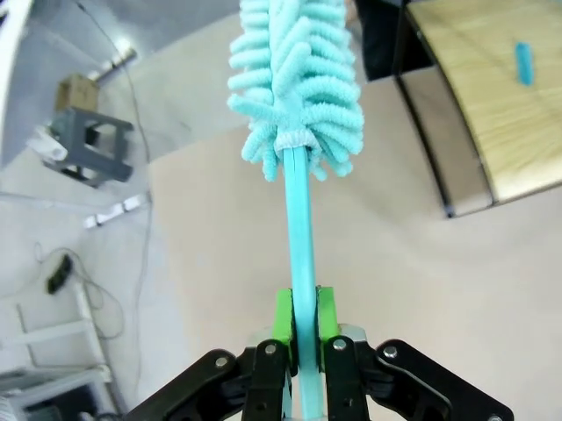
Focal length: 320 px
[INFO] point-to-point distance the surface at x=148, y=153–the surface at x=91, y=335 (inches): 42.4
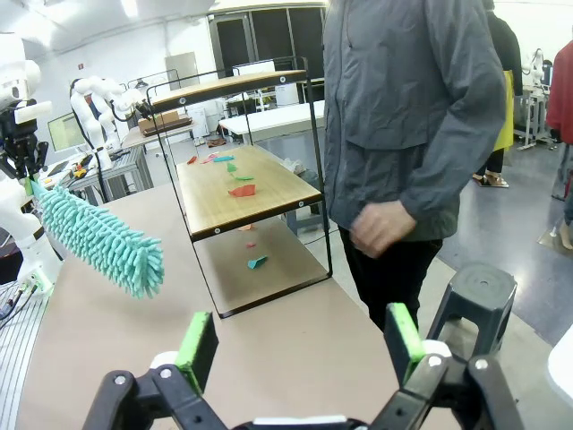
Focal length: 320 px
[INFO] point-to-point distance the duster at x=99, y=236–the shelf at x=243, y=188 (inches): 9.8
